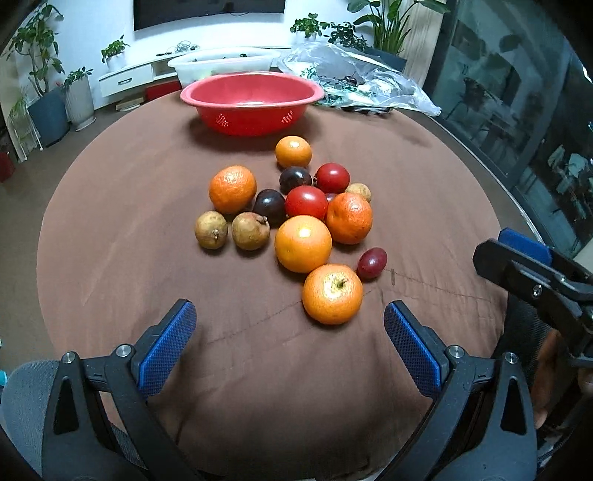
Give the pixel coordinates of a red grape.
(371, 263)
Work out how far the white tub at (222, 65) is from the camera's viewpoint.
292 mm
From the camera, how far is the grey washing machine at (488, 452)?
no grey washing machine visible
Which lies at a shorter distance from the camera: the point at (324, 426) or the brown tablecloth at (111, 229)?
the point at (324, 426)
